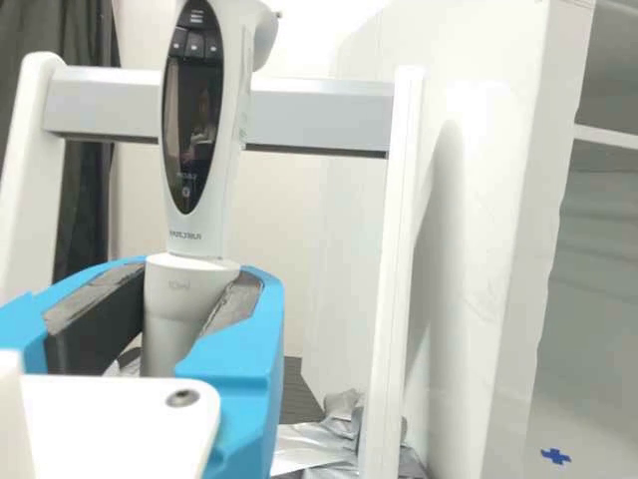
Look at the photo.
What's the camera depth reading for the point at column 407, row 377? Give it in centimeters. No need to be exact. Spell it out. Thirty-six centimetres
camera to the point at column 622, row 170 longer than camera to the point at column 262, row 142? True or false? True
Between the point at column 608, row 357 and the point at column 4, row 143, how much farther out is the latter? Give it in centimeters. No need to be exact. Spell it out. Forty-seven centimetres
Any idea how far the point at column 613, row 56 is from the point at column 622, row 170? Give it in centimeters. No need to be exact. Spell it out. Fifteen centimetres
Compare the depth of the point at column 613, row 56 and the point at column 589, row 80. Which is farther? The point at column 589, row 80
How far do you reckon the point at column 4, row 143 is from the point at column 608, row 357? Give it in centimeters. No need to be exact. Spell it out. One hundred eighteen centimetres
